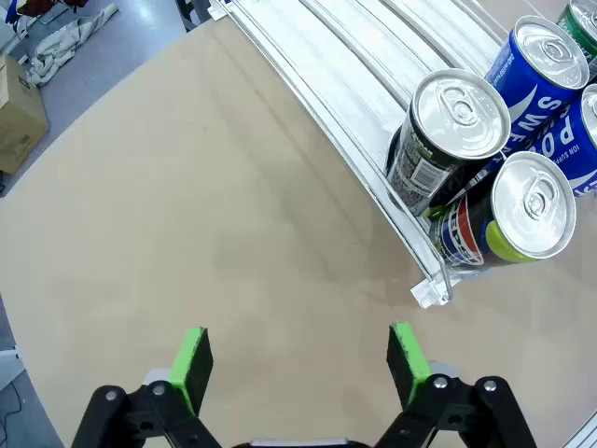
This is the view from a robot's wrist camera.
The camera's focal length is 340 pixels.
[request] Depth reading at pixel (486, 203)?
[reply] 5.5 inches.
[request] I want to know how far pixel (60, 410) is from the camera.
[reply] 10.4 inches.
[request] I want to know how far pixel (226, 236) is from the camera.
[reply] 10.9 inches.
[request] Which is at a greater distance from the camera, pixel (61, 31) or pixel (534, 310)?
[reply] Pixel (61, 31).
